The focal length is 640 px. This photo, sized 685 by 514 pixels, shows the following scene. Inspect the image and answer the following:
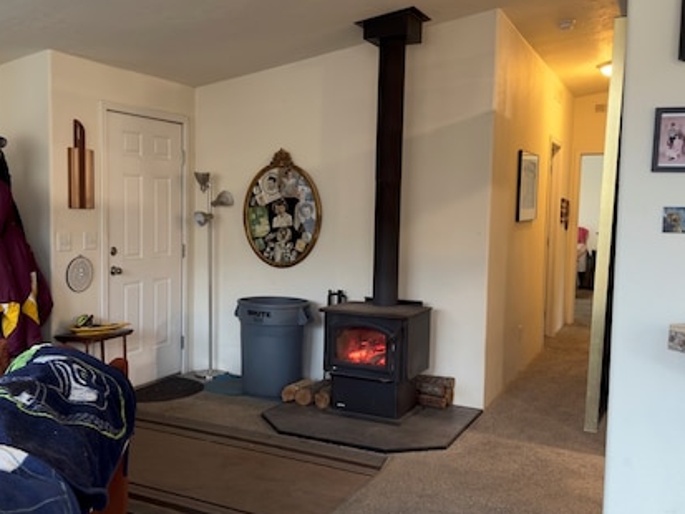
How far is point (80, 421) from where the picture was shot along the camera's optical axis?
1393 mm

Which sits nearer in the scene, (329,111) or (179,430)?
(179,430)

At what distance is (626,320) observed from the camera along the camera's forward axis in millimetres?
1794

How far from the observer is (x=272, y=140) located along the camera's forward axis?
16.0 feet

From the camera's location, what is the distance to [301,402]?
4.28m

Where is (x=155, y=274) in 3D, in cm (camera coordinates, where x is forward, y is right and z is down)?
(477, -145, 13)

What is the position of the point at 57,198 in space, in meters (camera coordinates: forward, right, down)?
(3.90, -1.83, -0.38)

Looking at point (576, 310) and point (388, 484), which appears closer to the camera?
point (388, 484)

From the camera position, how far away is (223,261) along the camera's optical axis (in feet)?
16.8

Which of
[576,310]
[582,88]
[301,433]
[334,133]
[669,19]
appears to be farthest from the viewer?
[576,310]

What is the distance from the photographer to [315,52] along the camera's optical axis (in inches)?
181

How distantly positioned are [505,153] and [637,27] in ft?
9.29

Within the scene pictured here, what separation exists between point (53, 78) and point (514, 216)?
3384 mm

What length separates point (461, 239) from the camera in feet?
14.2

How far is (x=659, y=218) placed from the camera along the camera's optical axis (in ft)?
5.74

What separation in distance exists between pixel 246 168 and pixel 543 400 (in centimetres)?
278

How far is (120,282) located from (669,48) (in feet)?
12.1

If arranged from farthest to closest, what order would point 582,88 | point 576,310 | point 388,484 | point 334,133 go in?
point 576,310 → point 582,88 → point 334,133 → point 388,484

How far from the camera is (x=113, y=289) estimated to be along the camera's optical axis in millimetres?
4370

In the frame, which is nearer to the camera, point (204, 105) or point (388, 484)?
point (388, 484)

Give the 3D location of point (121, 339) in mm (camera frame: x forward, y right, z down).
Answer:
(4433, -1590, 592)

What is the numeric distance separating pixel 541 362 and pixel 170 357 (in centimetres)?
326

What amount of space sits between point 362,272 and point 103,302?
1842mm
